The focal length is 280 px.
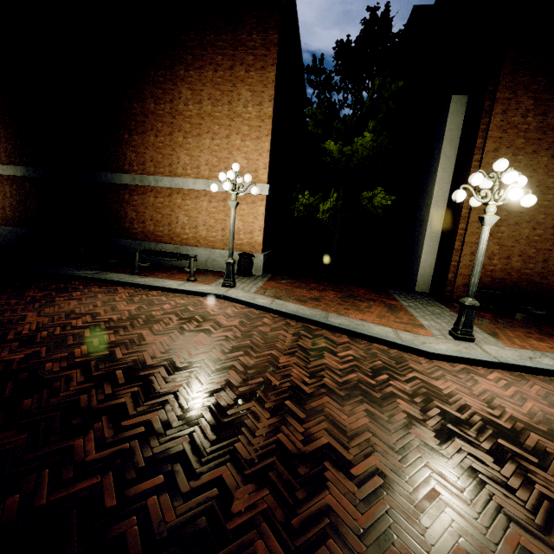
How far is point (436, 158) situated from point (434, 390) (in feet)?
31.3

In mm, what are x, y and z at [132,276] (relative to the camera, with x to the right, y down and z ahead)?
(-4666, -14, 8914)

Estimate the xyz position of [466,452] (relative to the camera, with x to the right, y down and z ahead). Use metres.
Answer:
(2.05, 1.90, 3.00)

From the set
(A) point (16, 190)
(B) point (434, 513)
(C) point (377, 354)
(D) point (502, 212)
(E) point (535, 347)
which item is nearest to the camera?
(B) point (434, 513)

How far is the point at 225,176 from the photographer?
8.12 m

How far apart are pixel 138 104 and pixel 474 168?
12.6m

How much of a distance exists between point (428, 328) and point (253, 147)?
8.42 m

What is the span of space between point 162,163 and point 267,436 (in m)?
11.1

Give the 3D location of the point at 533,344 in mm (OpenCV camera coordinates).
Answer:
(5740, 1500, 6195)

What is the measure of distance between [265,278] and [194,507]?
8588 mm

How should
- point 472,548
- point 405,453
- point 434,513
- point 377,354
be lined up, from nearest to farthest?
point 472,548, point 434,513, point 405,453, point 377,354

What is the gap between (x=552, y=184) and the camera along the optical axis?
9.10 m

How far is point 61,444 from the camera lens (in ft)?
8.66

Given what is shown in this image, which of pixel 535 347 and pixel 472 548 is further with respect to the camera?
pixel 535 347

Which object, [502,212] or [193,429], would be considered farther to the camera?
[502,212]

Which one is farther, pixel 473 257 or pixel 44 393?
pixel 473 257

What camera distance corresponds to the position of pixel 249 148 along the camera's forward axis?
10359mm

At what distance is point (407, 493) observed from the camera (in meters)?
2.46

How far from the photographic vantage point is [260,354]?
478 centimetres

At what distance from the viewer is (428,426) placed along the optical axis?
132 inches

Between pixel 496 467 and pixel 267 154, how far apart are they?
1024 centimetres

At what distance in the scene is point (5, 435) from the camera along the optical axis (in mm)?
2674

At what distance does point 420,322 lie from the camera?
6992 millimetres
